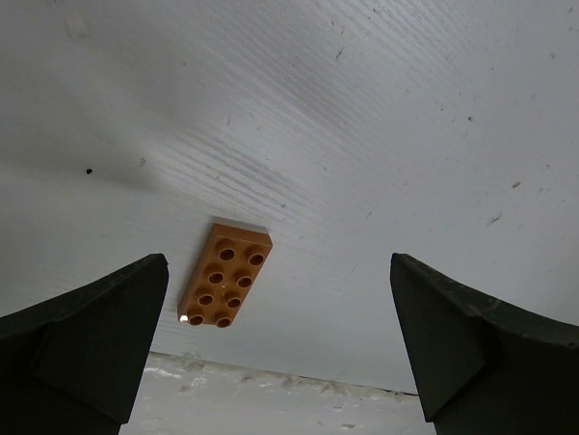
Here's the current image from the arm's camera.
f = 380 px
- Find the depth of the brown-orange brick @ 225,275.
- about 7.8 in
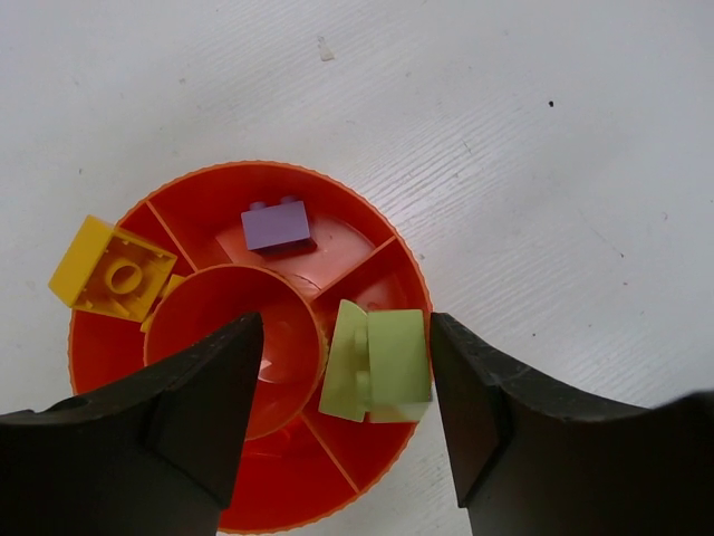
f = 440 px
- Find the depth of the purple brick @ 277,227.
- about 8.3 in
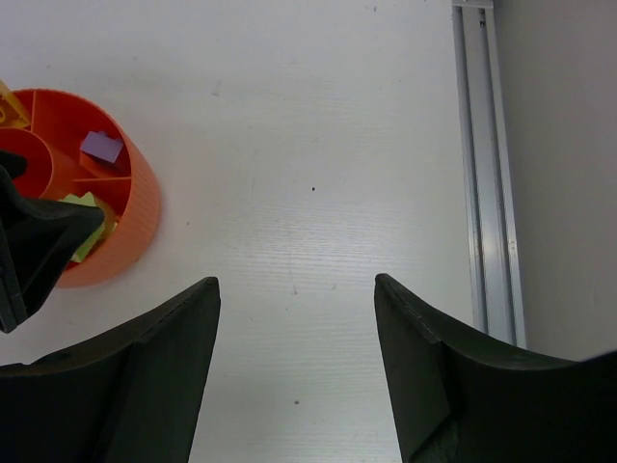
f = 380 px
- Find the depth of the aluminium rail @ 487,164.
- about 16.8 in
